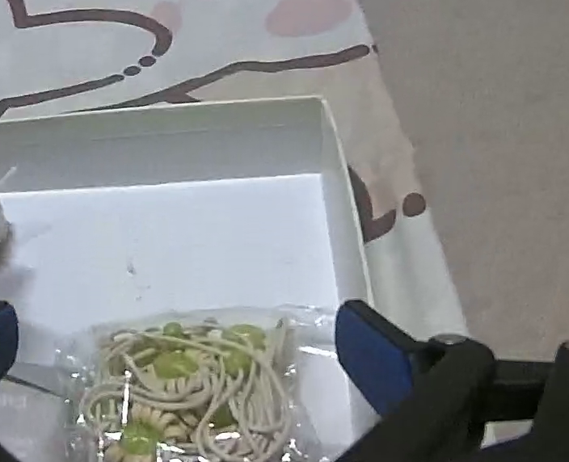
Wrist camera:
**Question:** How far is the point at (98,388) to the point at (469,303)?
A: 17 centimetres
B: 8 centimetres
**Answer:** A

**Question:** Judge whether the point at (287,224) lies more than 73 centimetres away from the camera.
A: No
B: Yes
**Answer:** A

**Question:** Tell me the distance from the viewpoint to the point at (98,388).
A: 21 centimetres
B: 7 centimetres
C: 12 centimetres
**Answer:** A

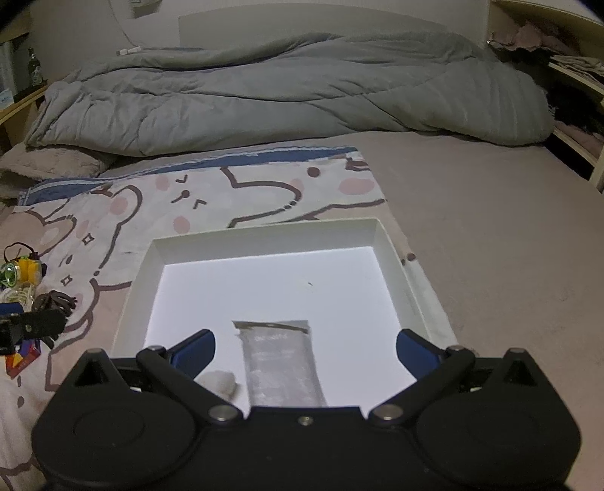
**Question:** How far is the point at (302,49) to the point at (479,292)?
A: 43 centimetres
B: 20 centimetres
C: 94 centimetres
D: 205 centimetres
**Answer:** C

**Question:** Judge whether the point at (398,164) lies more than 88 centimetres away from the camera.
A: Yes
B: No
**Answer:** B

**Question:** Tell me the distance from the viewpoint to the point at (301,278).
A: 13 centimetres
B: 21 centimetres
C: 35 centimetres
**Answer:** C

